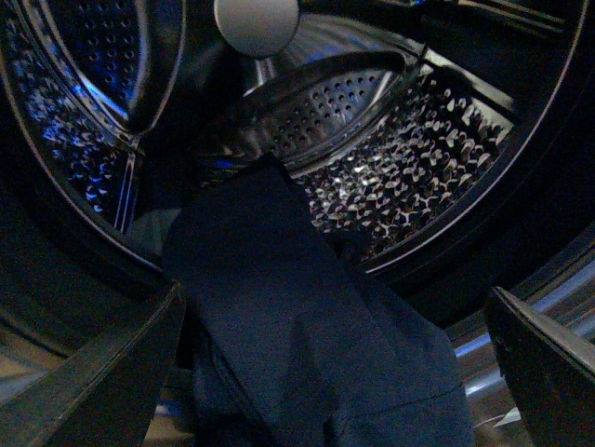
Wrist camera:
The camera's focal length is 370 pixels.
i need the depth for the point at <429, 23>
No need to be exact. Its depth is about 514mm.
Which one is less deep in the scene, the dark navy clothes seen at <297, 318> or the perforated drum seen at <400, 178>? The dark navy clothes is nearer.
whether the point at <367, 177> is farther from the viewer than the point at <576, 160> yes
